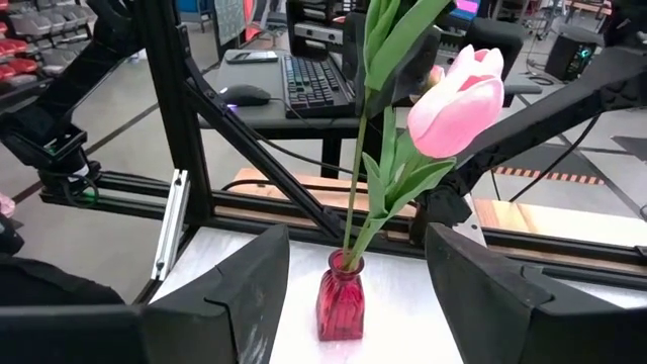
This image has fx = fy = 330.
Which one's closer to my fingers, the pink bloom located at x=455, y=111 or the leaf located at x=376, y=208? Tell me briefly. The pink bloom is nearest.
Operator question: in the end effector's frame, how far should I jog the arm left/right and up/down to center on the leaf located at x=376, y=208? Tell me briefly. Go 2 cm to the right and 4 cm down.
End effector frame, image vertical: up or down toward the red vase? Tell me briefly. The answer is down.
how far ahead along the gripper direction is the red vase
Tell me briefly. Roughly 19 cm.
